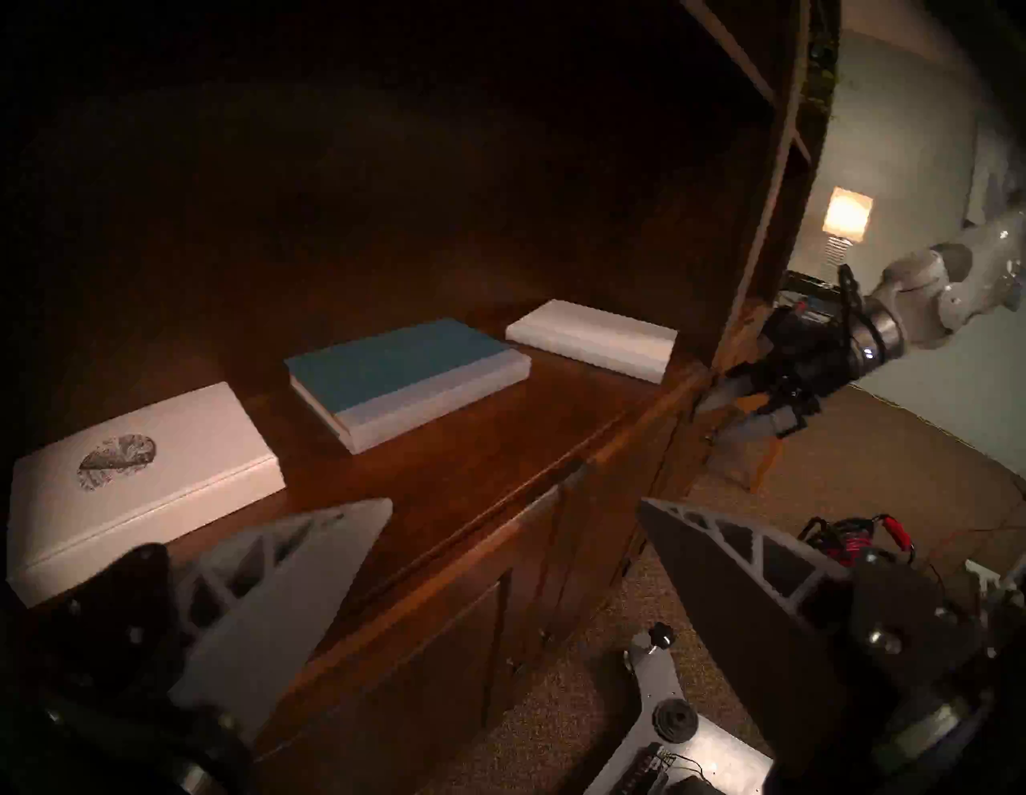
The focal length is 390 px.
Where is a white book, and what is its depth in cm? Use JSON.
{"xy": [578, 332], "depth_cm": 60.5}
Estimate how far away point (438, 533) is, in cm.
28.7
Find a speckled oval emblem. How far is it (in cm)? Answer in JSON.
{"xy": [130, 451], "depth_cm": 26.8}
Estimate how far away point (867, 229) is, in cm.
210.6
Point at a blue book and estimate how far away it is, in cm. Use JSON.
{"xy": [375, 387], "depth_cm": 39.1}
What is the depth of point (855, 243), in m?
2.195
